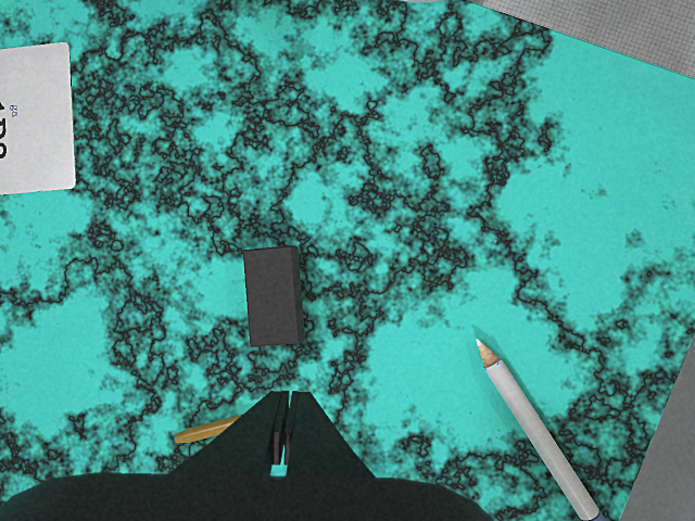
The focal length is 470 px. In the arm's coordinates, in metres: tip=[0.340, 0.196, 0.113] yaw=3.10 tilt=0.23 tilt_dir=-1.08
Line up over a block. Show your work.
Block: pixel (274, 295)
Where the gripper would land: (335, 344)
Gap right in the picture ≈ -0.031 m
Gap up in the picture ≈ 0.026 m
Picture right, in the arm's axes = (cos(yaw), sin(yaw)) = (cos(3.10), sin(3.10)) = (-0.999, 0.042)
Picture up, in the arm's axes = (-sin(yaw), cos(yaw)) = (-0.042, -0.999)
Move = gap right × picture right + gap up × picture up = -0.031 × (-0.999, 0.042) + 0.026 × (-0.042, -0.999) = (0.030, -0.027) m
New position = tip + move = (0.340, 0.196) + (0.030, -0.027) = (0.370, 0.169) m
Distance to move = √(0.030² + (-0.027)²) = 0.040 m
Lined up already (within 0.02 m)? 0.040 ≥ 0.02, so no
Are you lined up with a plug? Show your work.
Plug: pixel (204, 430)
Where the gripper would land: (335, 344)
Gap right in the picture ≈ -0.068 m
Gap up in the picture ≈ -0.048 m
Picture right, in the arm's axes = (cos(yaw), sin(yaw)) = (cos(3.10), sin(3.10)) = (-0.999, 0.042)
Picture up, in the arm's axes = (-sin(yaw), cos(yaw)) = (-0.042, -0.999)
Move = gap right × picture right + gap up × picture up = -0.068 × (-0.999, 0.042) + (-0.048) × (-0.042, -0.999) = (0.070, 0.045) m
New position = tip + move = (0.340, 0.196) + (0.070, 0.045) = (0.410, 0.241) m
Distance to move = √(0.070² + 0.045²) = 0.083 m
Lined up (within 0.02 m)? 0.083 ≥ 0.02, so no
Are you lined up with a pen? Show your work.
Pen: pixel (539, 435)
Where the gripper would land: (335, 344)
Gap right in the picture ≈ 0.106 m
Gap up in the picture ≈ -0.039 m
Picture right, in the arm's axes = (cos(yaw), sin(yaw)) = (cos(3.10), sin(3.10)) = (-0.999, 0.042)
Picture up, in the arm's axes = (-sin(yaw), cos(yaw)) = (-0.042, -0.999)
Move = gap right × picture right + gap up × picture up = 0.106 × (-0.999, 0.042) + (-0.039) × (-0.042, -0.999) = (-0.104, 0.043) m
New position = tip + move = (0.340, 0.196) + (-0.104, 0.043) = (0.236, 0.239) m
Distance to move = √((-0.104)² + 0.043²) = 0.113 m
Lined up (within 0.02 m)? 0.113 ≥ 0.02, so no
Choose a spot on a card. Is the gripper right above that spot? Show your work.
Card: pixel (36, 119)
Where the gripper would land: (335, 344)
Gap right in the picture ≈ -0.179 m
Gap up in the picture ≈ 0.122 m
Picture right, in the arm's axes = (cos(yaw), sin(yaw)) = (cos(3.10), sin(3.10)) = (-0.999, 0.042)
Picture up, in the arm's axes = (-sin(yaw), cos(yaw)) = (-0.042, -0.999)
Move = gap right × picture right + gap up × picture up = -0.179 × (-0.999, 0.042) + 0.122 × (-0.042, -0.999) = (0.174, -0.129) m
New position = tip + move = (0.340, 0.196) + (0.174, -0.129) = (0.514, 0.067) m
Distance to move = √(0.174² + (-0.129)²) = 0.217 m
Lined up (within 0.02 m)? 0.217 ≥ 0.02, so no
